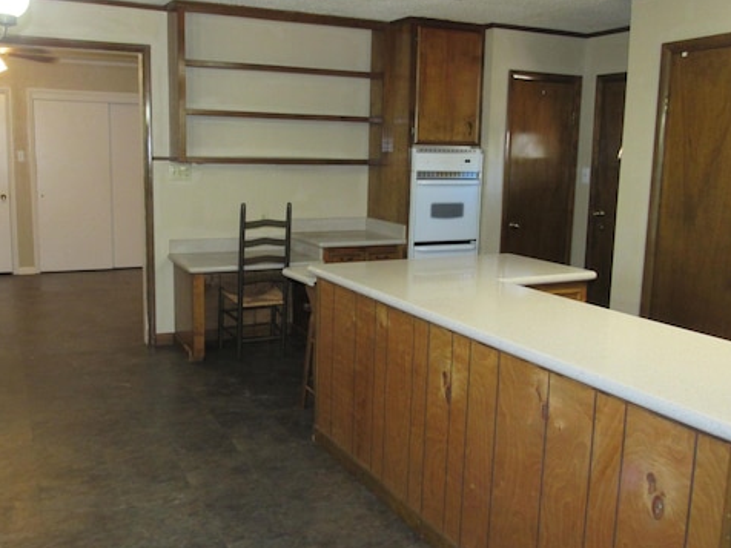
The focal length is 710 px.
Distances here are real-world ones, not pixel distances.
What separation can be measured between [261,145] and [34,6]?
1798 mm

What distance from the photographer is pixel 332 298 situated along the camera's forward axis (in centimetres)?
324

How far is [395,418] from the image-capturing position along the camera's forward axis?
2.83 metres

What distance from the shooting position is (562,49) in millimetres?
5745

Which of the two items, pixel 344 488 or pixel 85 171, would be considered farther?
pixel 85 171

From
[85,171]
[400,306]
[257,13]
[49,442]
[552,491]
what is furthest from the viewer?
[85,171]

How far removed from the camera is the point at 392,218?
557 centimetres

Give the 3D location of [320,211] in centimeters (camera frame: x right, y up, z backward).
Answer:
(-37, 51, -576)

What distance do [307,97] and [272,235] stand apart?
3.65 ft

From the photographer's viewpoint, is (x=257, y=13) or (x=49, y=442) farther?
(x=257, y=13)

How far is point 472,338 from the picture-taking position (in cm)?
232

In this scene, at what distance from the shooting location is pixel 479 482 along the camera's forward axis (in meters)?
2.35

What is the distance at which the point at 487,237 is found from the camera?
570 cm

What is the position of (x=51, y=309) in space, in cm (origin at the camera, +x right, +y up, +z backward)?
(-282, -32, -625)

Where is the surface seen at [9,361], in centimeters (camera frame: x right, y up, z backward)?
(-242, -60, -474)

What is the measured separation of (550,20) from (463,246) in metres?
1.79

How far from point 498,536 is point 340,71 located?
3980 mm

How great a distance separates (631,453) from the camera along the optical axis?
180 centimetres

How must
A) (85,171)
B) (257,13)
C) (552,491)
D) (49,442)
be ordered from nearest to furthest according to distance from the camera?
(552,491) < (49,442) < (257,13) < (85,171)

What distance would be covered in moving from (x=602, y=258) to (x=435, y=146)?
1.72m

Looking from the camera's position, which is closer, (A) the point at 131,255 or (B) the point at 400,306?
(B) the point at 400,306

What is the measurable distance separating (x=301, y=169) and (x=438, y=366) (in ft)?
11.2

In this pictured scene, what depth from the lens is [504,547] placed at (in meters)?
2.26
